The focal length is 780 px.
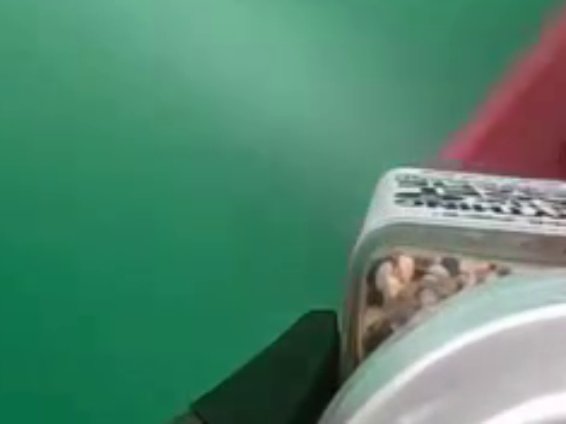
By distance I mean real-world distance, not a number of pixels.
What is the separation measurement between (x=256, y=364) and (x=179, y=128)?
17.6 centimetres

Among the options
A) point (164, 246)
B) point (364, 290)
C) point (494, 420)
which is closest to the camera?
point (494, 420)

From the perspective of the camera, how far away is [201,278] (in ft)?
0.85

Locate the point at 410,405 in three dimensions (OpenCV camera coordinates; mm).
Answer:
(8, 13, 50)

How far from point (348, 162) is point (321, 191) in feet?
0.04

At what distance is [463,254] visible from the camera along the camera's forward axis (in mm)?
77

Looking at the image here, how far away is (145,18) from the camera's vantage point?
25.9cm

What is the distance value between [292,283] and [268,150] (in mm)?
44

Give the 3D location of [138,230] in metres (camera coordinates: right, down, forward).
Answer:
(-0.044, 0.006, 0.260)

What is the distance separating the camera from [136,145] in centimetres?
26.0

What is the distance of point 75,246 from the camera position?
0.26 metres

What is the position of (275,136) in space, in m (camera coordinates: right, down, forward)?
(-0.001, -0.025, 0.260)

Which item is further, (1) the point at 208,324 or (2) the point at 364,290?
(1) the point at 208,324

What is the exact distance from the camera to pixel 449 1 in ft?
0.85

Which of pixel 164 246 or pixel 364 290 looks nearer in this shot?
pixel 364 290

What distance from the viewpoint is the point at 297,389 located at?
8.4 cm

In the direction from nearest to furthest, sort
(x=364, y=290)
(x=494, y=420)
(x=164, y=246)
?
(x=494, y=420) → (x=364, y=290) → (x=164, y=246)

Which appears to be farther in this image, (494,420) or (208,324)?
(208,324)

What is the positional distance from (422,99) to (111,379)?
135mm

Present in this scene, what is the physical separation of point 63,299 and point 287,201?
0.08 meters

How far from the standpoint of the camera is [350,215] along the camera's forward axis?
26.0 centimetres

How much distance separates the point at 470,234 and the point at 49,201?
7.96 inches

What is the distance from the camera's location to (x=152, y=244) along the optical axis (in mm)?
260
